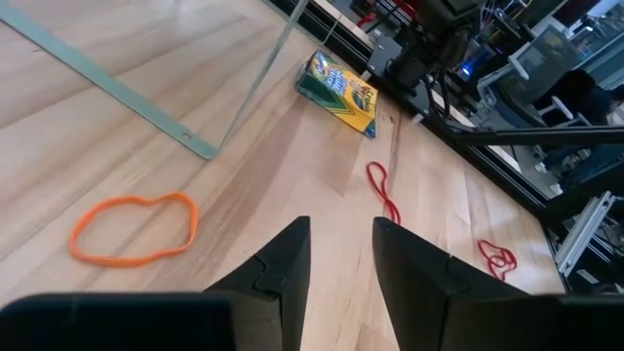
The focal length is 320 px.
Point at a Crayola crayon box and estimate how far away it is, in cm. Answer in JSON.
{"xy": [332, 87], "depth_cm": 37.6}
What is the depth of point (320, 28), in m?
0.478
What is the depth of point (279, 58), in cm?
38.8
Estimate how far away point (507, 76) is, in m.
2.742
